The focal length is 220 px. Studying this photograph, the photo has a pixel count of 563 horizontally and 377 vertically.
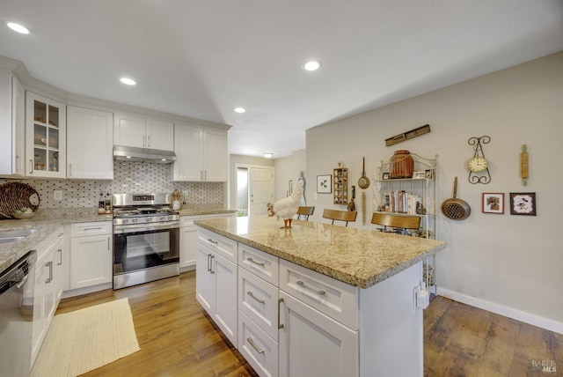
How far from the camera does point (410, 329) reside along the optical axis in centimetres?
113

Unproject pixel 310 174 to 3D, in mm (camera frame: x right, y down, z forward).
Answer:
(547, -253, 4102)

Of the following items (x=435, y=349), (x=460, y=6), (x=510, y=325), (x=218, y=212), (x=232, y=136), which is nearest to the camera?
(x=460, y=6)

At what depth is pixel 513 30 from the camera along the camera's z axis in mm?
1615

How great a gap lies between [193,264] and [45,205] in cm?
192

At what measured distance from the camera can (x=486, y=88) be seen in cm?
224

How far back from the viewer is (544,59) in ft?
6.39

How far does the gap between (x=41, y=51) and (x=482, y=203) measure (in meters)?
4.26

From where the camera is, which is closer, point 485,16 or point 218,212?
point 485,16

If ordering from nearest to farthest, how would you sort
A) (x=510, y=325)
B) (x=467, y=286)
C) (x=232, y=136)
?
(x=510, y=325), (x=467, y=286), (x=232, y=136)

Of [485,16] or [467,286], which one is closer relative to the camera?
[485,16]

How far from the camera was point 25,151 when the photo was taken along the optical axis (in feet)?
7.29

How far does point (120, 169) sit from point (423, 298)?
3.77 m

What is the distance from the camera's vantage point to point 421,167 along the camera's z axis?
270 cm

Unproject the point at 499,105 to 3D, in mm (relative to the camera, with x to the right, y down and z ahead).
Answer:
(2137, -816, 2168)

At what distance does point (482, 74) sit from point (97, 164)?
4.49 meters

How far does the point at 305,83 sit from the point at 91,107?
2.67m

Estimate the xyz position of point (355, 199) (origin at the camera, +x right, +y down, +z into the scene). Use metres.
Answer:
(1.14, 0.17, 3.38)

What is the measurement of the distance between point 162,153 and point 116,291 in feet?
5.97

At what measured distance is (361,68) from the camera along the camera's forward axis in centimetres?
208

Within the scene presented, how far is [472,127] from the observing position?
232 centimetres

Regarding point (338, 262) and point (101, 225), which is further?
point (101, 225)

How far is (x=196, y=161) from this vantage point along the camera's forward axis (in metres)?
3.59
